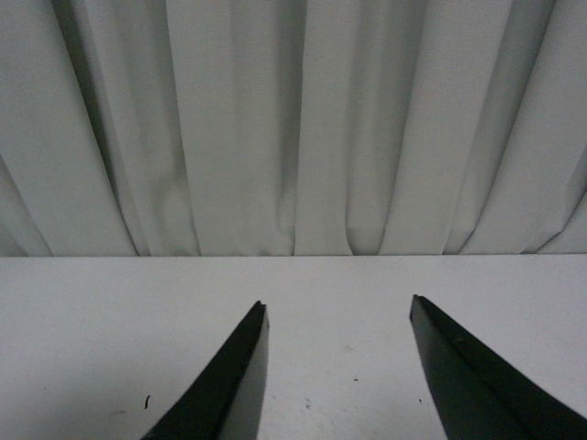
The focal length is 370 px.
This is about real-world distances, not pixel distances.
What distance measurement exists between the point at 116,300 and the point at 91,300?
3.2 centimetres

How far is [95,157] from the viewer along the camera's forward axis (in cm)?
42.4

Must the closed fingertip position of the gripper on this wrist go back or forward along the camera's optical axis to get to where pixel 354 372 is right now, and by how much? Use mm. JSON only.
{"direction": "forward", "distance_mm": 266}

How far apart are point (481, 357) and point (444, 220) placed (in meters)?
0.435

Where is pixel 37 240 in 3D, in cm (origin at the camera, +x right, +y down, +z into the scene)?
(-35.9, 2.3, 50.7)

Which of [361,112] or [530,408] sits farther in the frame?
[361,112]

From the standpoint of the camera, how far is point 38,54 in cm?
35.6

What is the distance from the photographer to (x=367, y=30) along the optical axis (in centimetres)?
35.9

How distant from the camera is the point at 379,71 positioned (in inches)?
15.19

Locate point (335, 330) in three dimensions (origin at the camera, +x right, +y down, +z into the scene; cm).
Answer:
(4.7, 12.0, 41.4)

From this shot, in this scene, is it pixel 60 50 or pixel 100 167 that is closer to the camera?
pixel 60 50

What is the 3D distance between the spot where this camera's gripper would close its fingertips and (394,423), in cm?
28.2

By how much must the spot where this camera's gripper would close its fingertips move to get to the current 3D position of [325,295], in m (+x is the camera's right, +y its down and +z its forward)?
(0.032, 0.067, 0.360)

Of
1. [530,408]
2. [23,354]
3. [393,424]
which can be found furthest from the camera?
[23,354]

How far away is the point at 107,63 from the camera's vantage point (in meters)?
0.358

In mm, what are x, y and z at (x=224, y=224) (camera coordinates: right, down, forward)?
(-92, 0, 484)

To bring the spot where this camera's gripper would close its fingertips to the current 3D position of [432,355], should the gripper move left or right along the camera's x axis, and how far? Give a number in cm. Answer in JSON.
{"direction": "right", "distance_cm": 2.5}

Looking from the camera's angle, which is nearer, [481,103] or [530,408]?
[530,408]

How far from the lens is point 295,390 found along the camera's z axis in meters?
0.349

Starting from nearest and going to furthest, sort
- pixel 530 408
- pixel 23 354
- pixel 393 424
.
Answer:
pixel 530 408 < pixel 393 424 < pixel 23 354

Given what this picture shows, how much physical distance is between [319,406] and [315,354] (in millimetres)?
59

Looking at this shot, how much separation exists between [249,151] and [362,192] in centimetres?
15.1

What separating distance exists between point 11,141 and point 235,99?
10.26 inches

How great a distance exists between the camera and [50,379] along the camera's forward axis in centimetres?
35.7

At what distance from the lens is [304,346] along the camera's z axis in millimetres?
395

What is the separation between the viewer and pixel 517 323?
0.423 metres

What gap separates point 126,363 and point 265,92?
0.318m
